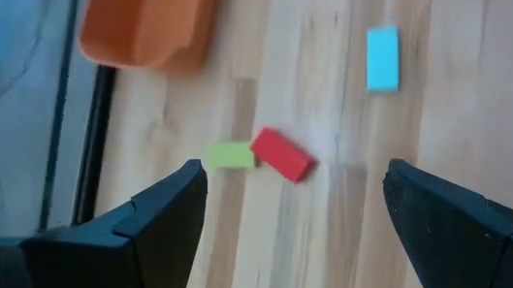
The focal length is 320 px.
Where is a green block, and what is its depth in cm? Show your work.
Position in the image: (231, 155)
Endpoints: (231, 142), (231, 168)
Apparent size = 168 - 142 = 26 px
Real size ~ 3.0 cm
Distance = focal length * real size / apparent size = 320 * 3.0 / 26 = 36.9 cm
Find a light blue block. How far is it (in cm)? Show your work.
Position in the image: (382, 37)
Endpoints: (383, 27), (383, 91)
Apparent size = 91 - 27 = 64 px
Real size ~ 6.6 cm
Distance = focal length * real size / apparent size = 320 * 6.6 / 64 = 33.0 cm
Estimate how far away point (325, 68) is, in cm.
34.4
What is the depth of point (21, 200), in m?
1.71
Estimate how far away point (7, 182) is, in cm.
177.4
